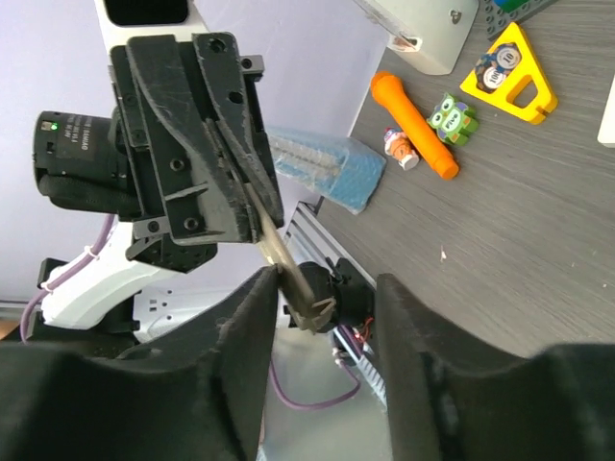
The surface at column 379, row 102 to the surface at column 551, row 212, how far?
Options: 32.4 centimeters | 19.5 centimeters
32.4 centimeters

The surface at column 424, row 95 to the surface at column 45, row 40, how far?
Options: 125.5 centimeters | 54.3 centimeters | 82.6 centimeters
54.3 centimeters

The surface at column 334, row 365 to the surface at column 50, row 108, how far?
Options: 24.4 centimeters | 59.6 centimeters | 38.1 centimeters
59.6 centimeters

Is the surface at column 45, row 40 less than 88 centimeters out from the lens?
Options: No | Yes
Yes

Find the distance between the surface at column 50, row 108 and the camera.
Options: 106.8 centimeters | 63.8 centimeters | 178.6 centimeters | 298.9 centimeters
63.8 centimeters

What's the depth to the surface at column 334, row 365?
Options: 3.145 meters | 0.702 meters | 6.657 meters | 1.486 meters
0.702 meters

